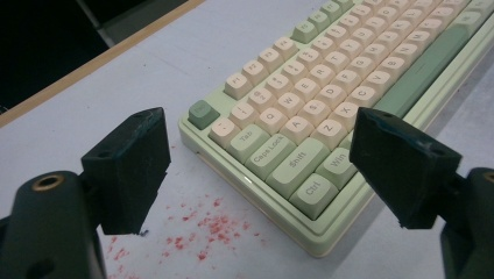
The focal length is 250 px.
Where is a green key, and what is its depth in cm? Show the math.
Position in the image: (302, 161)
Endpoints: (276, 189), (320, 141)
Apparent size = sqrt((320 - 276)**2 + (189 - 141)**2) = 65 px
Real size ~ 4.0 cm
Distance from the camera = focal length * real size / apparent size = 250 * 4.0 / 65 = 15.4 cm
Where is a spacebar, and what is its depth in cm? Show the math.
Position in the image: (402, 95)
Endpoints: (414, 63), (433, 80)
Apparent size = sqrt((433 - 414)**2 + (80 - 63)**2) = 25 px
Real size ~ 1.7 cm
Distance from the camera = focal length * real size / apparent size = 250 * 1.7 / 25 = 17.0 cm
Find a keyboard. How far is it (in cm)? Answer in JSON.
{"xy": [385, 55], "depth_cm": 19.5}
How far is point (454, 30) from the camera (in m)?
0.191
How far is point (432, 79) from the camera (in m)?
0.175
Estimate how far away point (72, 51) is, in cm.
142.6
